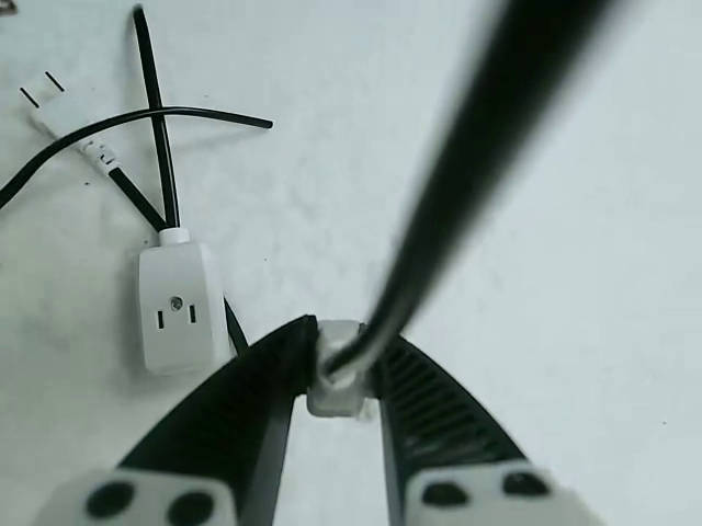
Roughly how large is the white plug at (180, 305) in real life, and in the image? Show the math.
True size: about 5.5 cm
Opposite edges: (172, 228), (188, 369)
Size in the image = sqrt((188 - 172)^2 + (369 - 228)^2) = 142 px
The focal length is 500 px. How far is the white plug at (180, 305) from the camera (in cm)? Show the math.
Depth = focal length * true size / size in the image = 500 * 5.5 / 142 = 19.4 cm
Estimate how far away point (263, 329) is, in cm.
21.1
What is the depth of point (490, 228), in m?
0.240
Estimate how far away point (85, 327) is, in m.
0.201
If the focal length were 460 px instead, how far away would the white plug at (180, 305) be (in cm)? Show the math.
Depth = focal length * true size / size in the image = 460 * 5.5 / 142 = 17.8 cm
